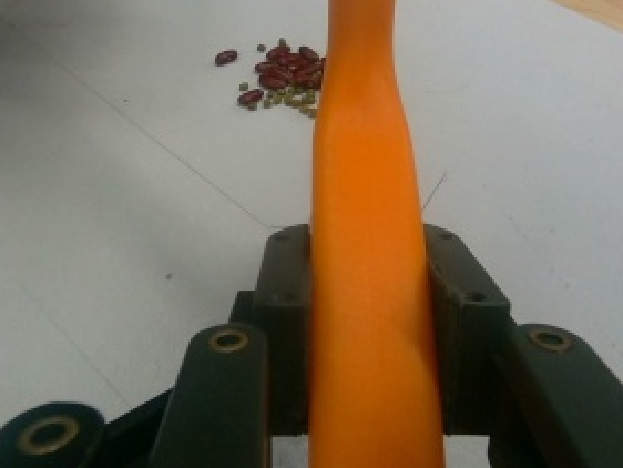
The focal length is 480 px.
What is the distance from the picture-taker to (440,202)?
24.0 cm

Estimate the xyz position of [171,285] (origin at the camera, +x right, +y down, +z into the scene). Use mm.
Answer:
(-59, 22, 205)

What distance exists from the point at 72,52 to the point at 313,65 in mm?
144

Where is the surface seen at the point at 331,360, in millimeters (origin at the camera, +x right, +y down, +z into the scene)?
(3, 21, 81)

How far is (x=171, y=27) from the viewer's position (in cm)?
30.7

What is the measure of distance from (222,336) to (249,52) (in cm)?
26.0

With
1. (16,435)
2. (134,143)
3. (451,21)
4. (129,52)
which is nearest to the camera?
(16,435)

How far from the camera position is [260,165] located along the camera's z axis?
0.808ft

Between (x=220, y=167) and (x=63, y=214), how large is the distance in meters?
0.076

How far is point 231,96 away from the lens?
274mm

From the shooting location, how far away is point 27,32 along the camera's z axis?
0.296 metres

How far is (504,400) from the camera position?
0.243 feet

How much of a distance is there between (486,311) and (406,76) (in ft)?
0.813

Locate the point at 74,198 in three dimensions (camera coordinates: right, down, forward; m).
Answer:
(-0.111, -0.017, 0.227)

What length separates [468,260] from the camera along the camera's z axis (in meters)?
0.089

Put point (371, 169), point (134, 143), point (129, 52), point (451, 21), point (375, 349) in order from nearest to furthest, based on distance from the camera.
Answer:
point (375, 349), point (371, 169), point (134, 143), point (129, 52), point (451, 21)

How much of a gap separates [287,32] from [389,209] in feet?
0.823

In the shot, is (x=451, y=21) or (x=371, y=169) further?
(x=451, y=21)

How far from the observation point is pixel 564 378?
0.204ft

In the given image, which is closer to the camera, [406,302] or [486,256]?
[406,302]

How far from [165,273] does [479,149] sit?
177 millimetres

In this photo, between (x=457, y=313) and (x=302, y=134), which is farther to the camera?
(x=302, y=134)

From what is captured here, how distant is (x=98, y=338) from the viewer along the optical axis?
189mm
